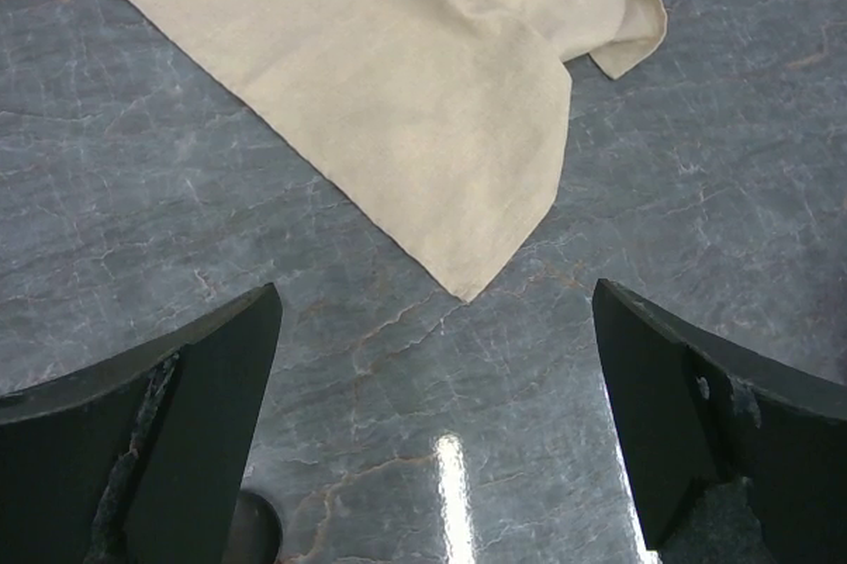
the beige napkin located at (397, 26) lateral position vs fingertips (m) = left: 0.036
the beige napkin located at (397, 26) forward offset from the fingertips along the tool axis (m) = 0.357
